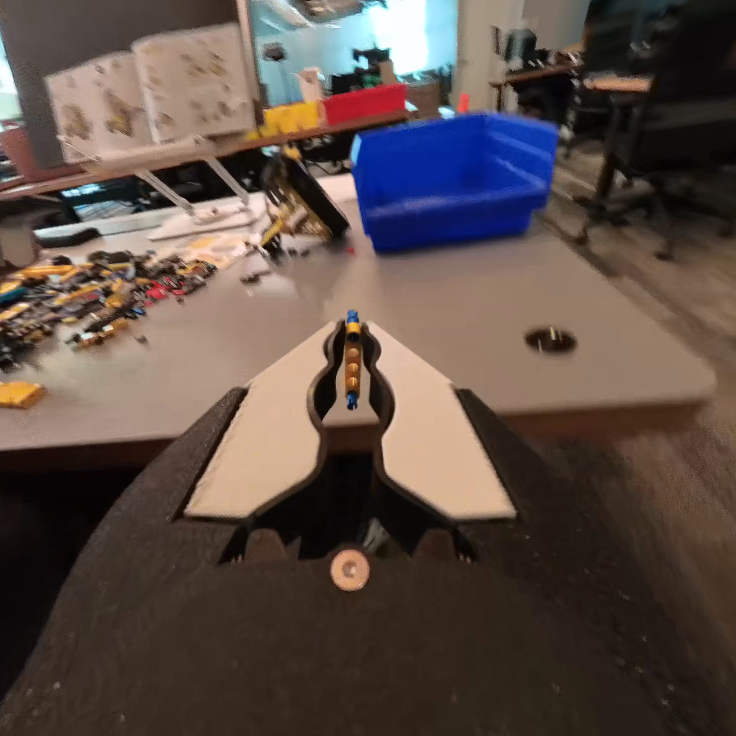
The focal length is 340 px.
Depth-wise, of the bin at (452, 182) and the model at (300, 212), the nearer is the model.
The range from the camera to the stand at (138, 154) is 51.5 centimeters.
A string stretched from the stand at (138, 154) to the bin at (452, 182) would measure 52.4 centimeters.
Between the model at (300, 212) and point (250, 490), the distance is 45.4 centimeters.
